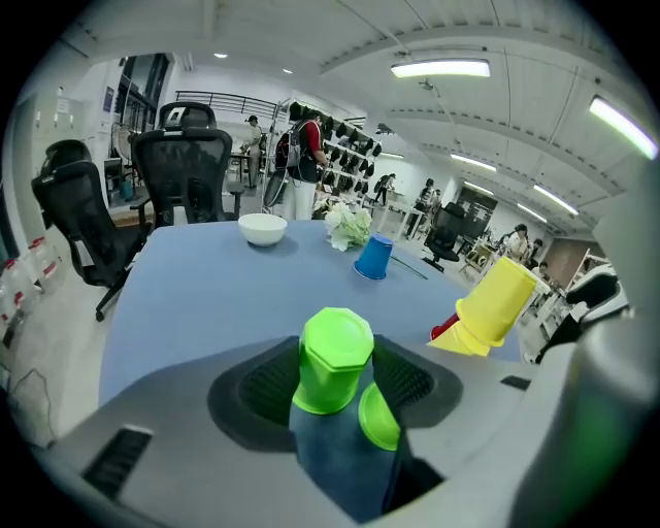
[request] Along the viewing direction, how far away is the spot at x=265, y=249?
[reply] 306 mm
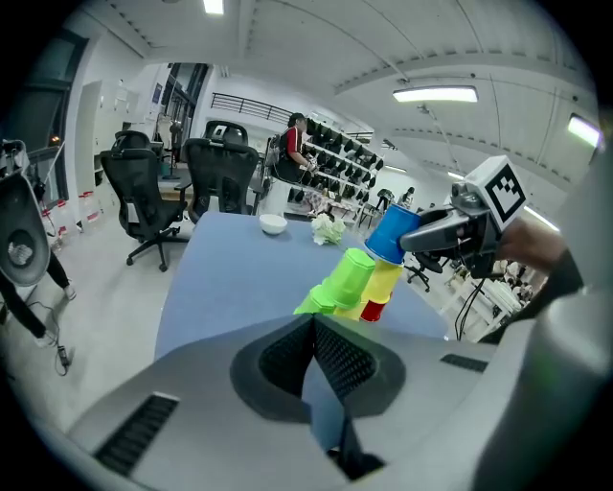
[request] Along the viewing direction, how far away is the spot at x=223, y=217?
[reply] 510 mm
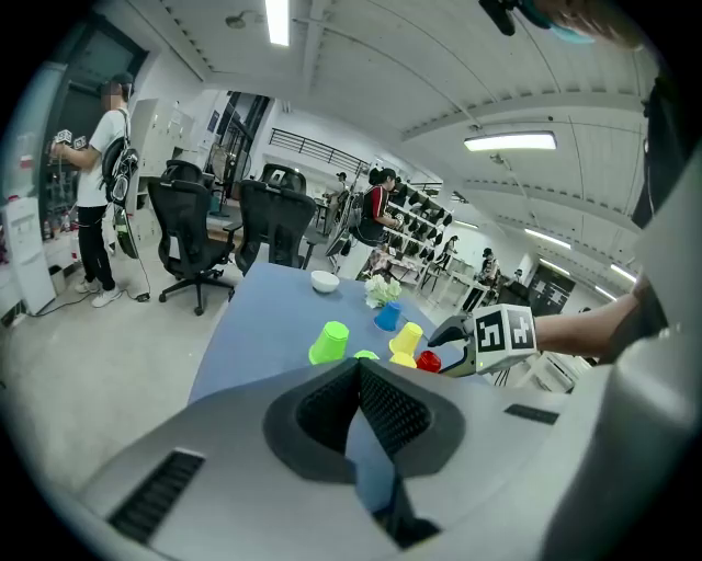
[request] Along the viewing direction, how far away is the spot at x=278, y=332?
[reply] 333 mm
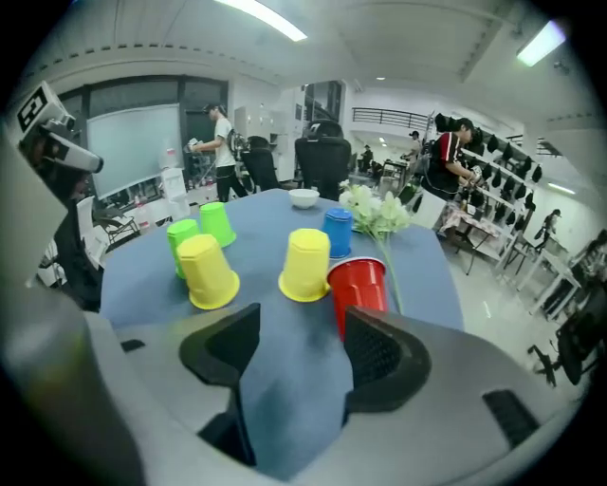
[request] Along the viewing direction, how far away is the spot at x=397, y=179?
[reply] 3359 mm
